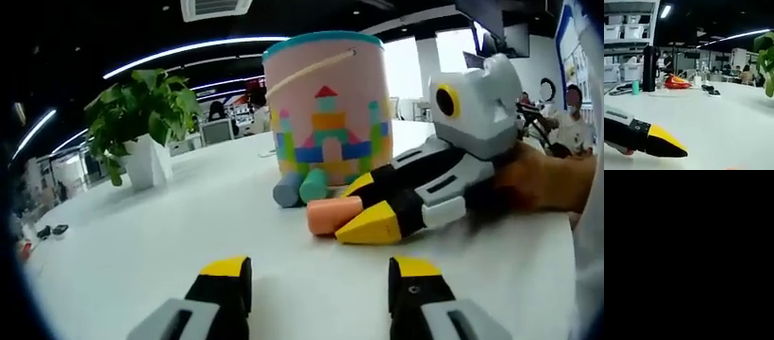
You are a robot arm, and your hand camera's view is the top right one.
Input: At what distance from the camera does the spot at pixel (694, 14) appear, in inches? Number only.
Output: 187.1
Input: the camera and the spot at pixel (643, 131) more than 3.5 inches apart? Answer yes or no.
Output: yes
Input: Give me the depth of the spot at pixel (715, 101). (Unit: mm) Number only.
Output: 580
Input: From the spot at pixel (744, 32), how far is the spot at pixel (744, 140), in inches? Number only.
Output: 225.3
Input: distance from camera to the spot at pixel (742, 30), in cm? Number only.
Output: 534.1
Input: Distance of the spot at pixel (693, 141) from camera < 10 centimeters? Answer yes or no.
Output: no
